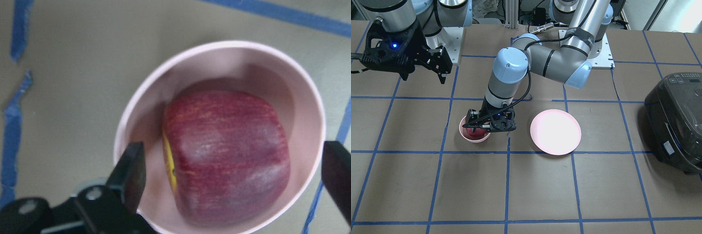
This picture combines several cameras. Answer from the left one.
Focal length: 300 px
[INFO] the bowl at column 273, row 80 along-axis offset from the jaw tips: 3.6 cm
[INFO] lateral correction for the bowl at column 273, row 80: right
